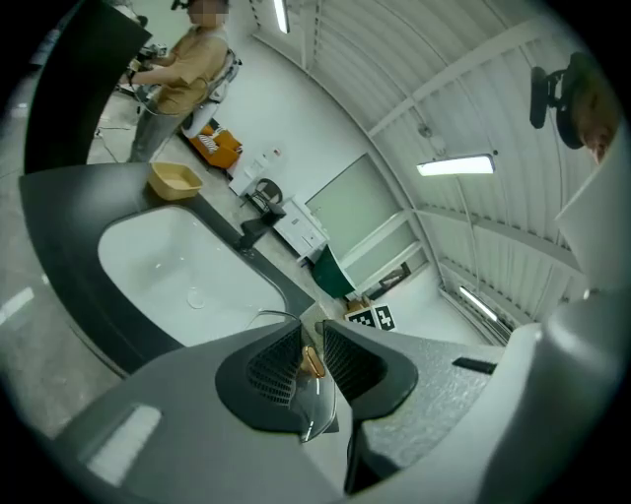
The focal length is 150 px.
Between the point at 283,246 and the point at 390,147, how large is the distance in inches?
117.28

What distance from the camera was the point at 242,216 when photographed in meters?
2.287

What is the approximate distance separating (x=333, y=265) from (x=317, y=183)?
5.697 feet

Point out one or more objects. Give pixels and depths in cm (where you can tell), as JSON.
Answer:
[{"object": "lid", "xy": [322, 409]}, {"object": "knob", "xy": [312, 363], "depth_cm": 26.1}]

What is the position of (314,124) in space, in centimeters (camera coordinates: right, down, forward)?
(0.0, -251.5, 249.1)

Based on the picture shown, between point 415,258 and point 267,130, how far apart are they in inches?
189.88

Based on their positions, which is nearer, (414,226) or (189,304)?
(189,304)

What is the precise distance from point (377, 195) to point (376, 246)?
1236 mm

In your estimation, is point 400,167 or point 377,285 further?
point 377,285

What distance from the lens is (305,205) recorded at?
3.094m

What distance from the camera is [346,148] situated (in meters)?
2.742

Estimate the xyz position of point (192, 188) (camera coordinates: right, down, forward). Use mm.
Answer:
(-356, -177, 348)

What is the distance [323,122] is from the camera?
249.1 centimetres

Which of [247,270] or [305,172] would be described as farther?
[305,172]

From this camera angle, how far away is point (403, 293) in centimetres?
390.7

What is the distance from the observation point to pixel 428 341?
0.198 ft

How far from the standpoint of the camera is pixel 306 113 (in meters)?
2.385

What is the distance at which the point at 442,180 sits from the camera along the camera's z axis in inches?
75.80
